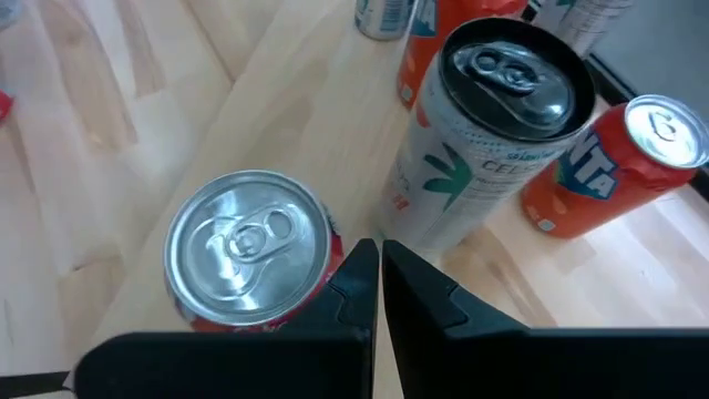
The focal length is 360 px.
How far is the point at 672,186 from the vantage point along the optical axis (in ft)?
0.72

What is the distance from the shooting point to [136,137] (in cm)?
32.3

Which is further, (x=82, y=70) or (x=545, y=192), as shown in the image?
(x=82, y=70)

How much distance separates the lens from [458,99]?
115mm

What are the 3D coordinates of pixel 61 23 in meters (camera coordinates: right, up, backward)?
(-0.304, 0.181, -0.373)

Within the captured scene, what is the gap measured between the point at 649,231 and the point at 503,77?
0.31m

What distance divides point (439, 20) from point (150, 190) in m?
0.26

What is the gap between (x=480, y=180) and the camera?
0.425ft

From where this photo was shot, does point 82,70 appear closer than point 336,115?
No

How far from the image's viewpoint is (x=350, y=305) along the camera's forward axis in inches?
2.61

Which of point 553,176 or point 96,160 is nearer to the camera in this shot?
point 553,176

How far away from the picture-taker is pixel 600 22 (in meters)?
0.28

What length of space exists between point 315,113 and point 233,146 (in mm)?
71

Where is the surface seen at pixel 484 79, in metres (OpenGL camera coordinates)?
(0.044, 0.039, -0.119)

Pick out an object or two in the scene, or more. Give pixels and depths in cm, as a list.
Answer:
- orange can (620, 155): 22.2 cm
- white can (486, 122): 11.1 cm

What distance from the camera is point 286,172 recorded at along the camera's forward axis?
0.27 m

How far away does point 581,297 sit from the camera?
29.7 centimetres

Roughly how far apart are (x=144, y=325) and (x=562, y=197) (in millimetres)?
303
